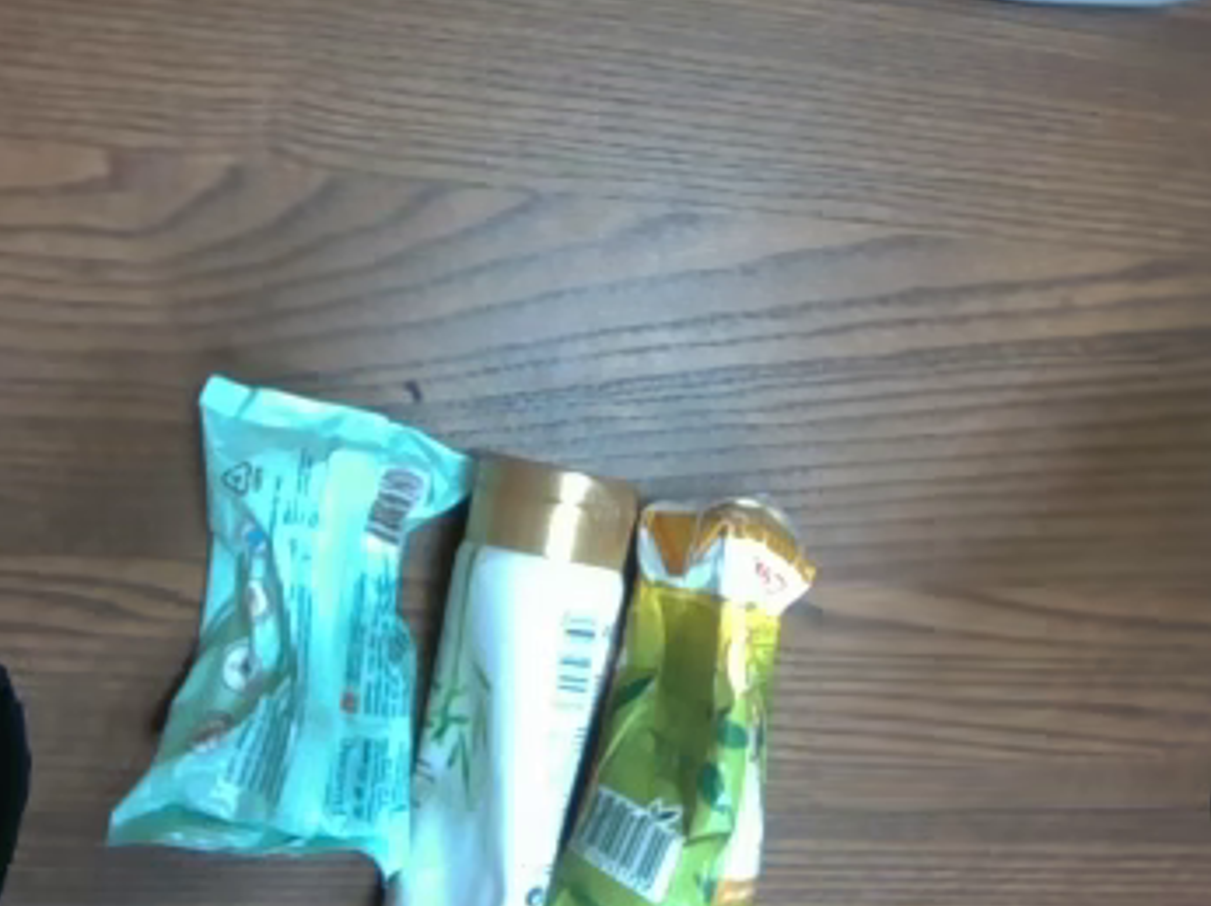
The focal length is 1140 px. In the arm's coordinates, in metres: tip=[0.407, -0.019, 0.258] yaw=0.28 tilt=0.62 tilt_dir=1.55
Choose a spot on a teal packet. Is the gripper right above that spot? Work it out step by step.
Teal packet: at (274, 778)
Where the gripper would land: (423, 548)
Offset right in the image: about -0.025 m
Offset up in the image: about -0.001 m
Image right, in the arm's axes = (cos(yaw), sin(yaw)) = (cos(0.28), sin(0.28)) = (0.961, 0.276)
Image up, in the arm's axes = (-sin(yaw), cos(yaw)) = (-0.276, 0.961)
Move = offset right * image right + offset up * image up = -0.025 * (0.961, 0.276) + (-0.001) * (-0.276, 0.961) = (-0.024, -0.008) m
New position = tip + move = (0.407, -0.019) + (-0.024, -0.008) = (0.383, -0.027) m
Distance to move = sqrt((-0.024)^2 + (-0.008)^2) = 0.025 m
Lined up (within 0.02 m)? 0.025 >= 0.02, so no
